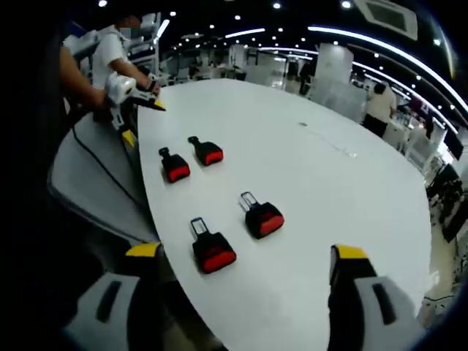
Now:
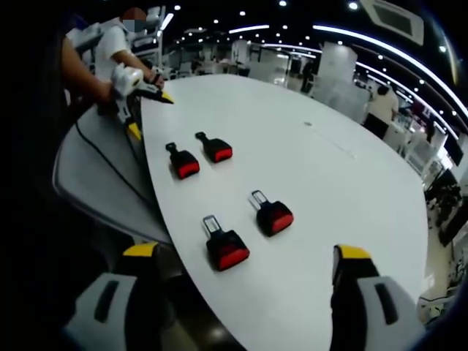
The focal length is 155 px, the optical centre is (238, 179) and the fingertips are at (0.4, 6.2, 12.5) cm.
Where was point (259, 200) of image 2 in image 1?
[249, 202]
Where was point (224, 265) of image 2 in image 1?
[211, 267]
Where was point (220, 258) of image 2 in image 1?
[206, 260]
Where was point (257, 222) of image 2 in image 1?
[246, 224]
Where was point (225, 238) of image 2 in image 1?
[212, 240]
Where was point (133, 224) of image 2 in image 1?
[126, 227]
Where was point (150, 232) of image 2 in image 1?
[141, 235]
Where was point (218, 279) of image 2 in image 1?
[205, 282]
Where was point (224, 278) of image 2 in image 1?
[212, 281]
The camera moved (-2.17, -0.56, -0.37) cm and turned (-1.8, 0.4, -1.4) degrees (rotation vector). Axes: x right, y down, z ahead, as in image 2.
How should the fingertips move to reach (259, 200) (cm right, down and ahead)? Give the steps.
In image 1: (249, 202)
Lens distortion: small
With the camera's turn undone = (249, 202) rotated by (1.8, -0.4, 1.4) degrees = (247, 197)
Shift in x = 247 - 259 = -12 px
Pixels from centre = 247 - 238 = 9 px
Depth = (focal length * move right - pixels from centre * move ahead) / shift = (155 * (-2.17) - 9 * (-0.37)) / (-12) = (-336.35 - (-3.33)) / (-12) = -333.02 / (-12) = 27.8 cm
Right of the camera = (x - centre x) * depth / focal length = (259 - 238) * 27.8 / 155 = 3.8 cm
Down from the camera = (y - centre y) * depth / focal length = (200 - 179) * 27.8 / 155 = 3.8 cm
From the fingertips = (right, down, depth) - fingertips = (3.8, 3.8, 27.8) - (0.4, 6.2, 12.5) = (3.4, -2.4, 15.3) cm
Between the fingers? no
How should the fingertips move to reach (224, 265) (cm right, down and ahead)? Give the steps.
In image 1: (211, 267)
Lens distortion: too large to triangulate
Depth by eye ~ 18.3 cm
Right of the camera ~ -1.9 cm
Down from the camera ~ 11.3 cm
From the fingertips = (right, down, depth) - fingertips = (-1.9, 11.3, 18.3) - (0.4, 6.2, 12.5) = (-2.3, 5.1, 5.8) cm
Between the fingers? no
